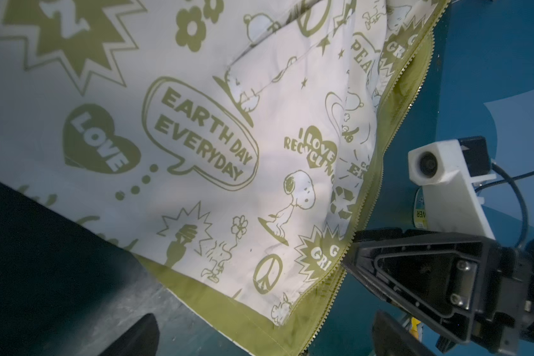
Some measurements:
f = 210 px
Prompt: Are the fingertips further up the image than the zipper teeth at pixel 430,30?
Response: No.

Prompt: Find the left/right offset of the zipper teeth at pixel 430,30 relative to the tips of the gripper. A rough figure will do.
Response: Lining my fingers up with the zipper teeth at pixel 430,30 takes a sideways move of 7 in right.

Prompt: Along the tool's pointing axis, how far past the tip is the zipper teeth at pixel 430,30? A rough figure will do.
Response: The gripper's remaining advance to be level with the zipper teeth at pixel 430,30 is 8 in.

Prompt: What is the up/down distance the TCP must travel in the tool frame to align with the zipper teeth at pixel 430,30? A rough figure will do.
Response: In the end effector frame, the vertical misalignment between the approach axis and the zipper teeth at pixel 430,30 is 5 in up.

